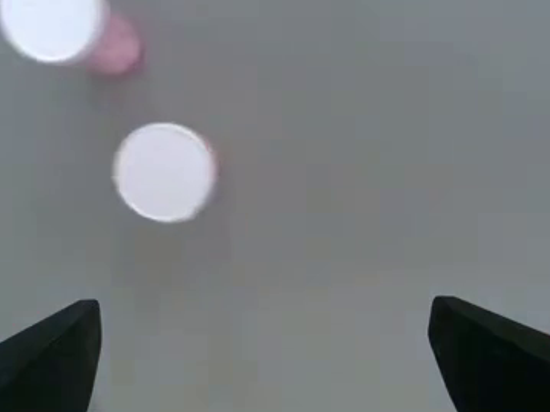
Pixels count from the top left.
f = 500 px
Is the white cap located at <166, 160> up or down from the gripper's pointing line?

The gripper should go up.

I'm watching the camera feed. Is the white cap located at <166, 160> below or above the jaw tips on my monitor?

In the picture, the white cap located at <166, 160> is above the jaw tips.

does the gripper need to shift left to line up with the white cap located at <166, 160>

Yes

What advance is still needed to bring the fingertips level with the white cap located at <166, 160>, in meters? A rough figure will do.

Roughly 0.03 m ahead of the tips.

